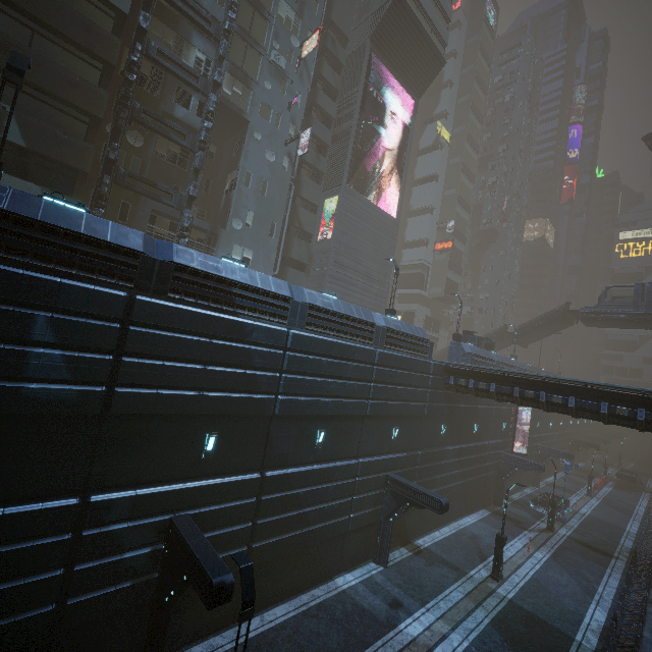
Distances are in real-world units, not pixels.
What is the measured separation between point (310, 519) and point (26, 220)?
15230mm

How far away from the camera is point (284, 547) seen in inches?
560

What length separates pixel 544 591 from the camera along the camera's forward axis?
18625mm

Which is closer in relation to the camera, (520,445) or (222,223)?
(222,223)

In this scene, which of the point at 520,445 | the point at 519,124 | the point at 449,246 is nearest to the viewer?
the point at 520,445

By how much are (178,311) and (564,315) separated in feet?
142

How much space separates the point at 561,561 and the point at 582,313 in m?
27.1

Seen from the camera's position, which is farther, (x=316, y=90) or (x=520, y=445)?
(x=520, y=445)

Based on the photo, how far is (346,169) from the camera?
3100 cm

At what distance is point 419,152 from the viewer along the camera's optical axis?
2419 inches

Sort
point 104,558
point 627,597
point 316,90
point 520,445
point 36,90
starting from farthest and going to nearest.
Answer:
point 520,445
point 316,90
point 627,597
point 36,90
point 104,558

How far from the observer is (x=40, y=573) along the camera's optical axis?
28.9 feet

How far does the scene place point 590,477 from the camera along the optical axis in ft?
127

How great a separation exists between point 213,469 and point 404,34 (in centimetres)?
4214

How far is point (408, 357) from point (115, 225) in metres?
15.9

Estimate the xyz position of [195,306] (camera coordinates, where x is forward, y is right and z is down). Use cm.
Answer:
(1152, -463, -70)

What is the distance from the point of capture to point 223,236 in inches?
974

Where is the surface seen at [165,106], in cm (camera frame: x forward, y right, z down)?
(2161, -1064, -1455)

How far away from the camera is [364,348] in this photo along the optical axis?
17078 millimetres

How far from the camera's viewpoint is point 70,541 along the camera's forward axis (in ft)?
30.0

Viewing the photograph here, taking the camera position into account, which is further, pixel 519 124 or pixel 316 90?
pixel 519 124

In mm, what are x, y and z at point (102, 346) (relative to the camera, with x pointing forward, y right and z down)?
(9391, -6441, 602)

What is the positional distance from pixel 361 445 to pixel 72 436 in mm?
12831
